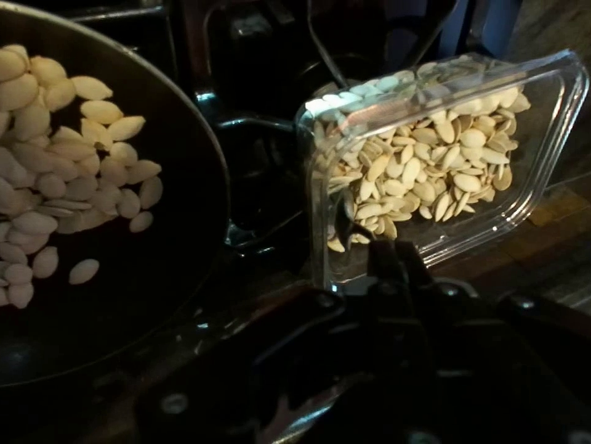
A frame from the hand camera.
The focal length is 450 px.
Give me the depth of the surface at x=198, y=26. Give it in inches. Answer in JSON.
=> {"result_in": 9.7}
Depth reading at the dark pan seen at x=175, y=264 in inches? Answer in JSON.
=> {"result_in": 10.8}
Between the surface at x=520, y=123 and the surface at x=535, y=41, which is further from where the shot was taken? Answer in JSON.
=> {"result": "surface at x=535, y=41"}
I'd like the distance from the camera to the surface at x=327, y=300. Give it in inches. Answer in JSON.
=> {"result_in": 4.7}
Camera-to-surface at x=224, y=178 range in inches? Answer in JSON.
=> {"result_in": 9.1}
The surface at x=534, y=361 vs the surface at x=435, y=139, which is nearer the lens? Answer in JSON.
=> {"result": "surface at x=534, y=361"}
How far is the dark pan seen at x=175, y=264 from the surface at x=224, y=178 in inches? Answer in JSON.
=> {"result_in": 2.9}
